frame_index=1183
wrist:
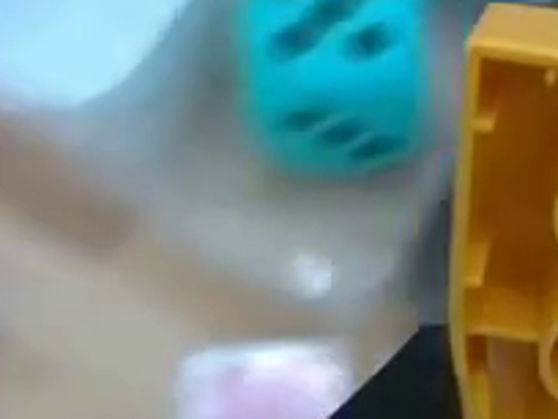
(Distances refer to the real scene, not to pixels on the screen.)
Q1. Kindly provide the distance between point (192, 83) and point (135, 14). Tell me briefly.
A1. Straight line: 66 mm.

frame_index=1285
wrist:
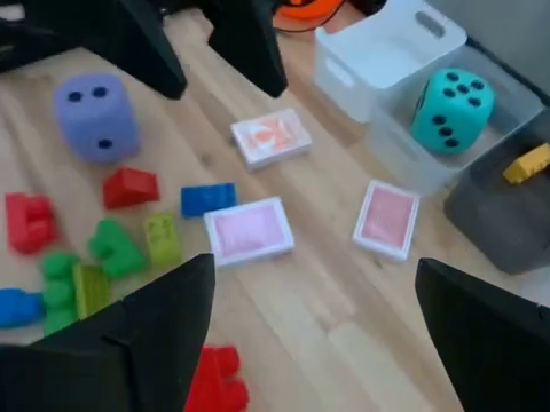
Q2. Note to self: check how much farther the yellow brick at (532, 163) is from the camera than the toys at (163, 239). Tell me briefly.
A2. Just about 63 mm.

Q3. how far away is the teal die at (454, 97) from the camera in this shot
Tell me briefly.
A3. About 457 mm from the camera.

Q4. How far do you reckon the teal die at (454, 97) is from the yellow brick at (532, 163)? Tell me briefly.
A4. Roughly 140 mm in a straight line.

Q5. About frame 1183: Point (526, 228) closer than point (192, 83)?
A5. Yes

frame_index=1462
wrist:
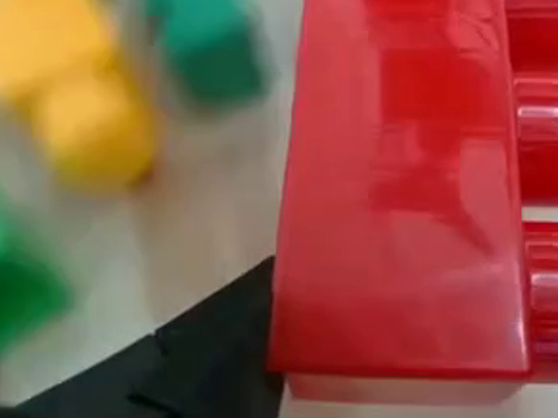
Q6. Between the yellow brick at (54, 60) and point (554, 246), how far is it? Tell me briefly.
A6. Just about 126 mm.

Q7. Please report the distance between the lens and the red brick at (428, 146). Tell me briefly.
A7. Somewhere near 94 mm.

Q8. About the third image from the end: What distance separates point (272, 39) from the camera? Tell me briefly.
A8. Looks like 392 mm.

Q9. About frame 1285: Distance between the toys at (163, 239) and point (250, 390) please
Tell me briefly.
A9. Somewhere around 183 mm.

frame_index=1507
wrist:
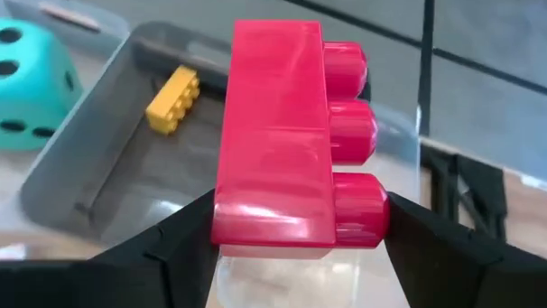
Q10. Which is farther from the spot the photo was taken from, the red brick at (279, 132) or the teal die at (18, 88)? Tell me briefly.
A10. The teal die lies farther out.

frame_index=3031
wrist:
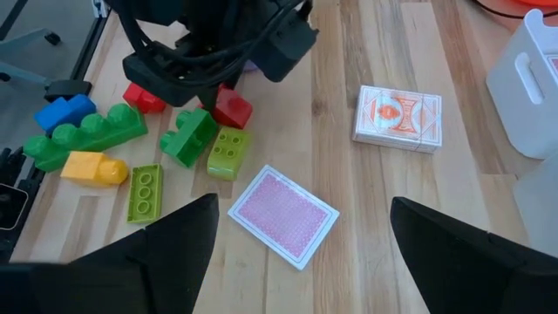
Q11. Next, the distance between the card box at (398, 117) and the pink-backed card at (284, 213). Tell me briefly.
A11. Roughly 166 mm.

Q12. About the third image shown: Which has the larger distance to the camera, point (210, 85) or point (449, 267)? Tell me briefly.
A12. Point (210, 85) is the more distant one.

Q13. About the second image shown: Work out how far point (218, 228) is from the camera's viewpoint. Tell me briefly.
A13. Roughly 427 mm.

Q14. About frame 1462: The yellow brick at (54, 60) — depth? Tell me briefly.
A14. Close to 161 mm.

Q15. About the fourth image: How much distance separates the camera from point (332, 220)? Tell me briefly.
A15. The camera is 88 mm from point (332, 220).

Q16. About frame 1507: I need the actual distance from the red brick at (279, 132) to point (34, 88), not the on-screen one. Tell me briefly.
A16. The distance is about 220 mm.

